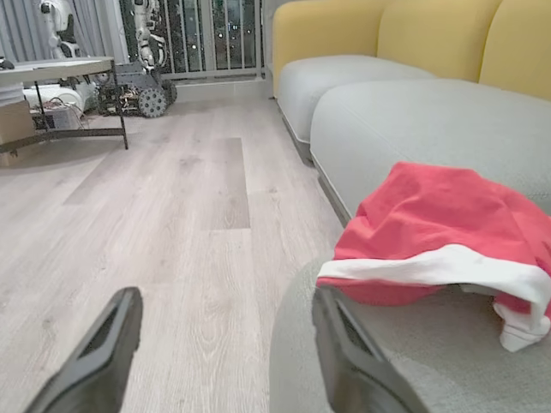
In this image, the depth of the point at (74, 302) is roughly 1.0 m.
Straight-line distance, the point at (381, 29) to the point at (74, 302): 2.6 m.
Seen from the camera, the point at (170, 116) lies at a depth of 3.3 m.
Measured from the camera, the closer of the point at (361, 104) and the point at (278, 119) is the point at (361, 104).
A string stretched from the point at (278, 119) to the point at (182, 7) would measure 1.8 m.
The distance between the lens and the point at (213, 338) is 0.9 m.
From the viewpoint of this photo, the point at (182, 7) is 3.9 m away.
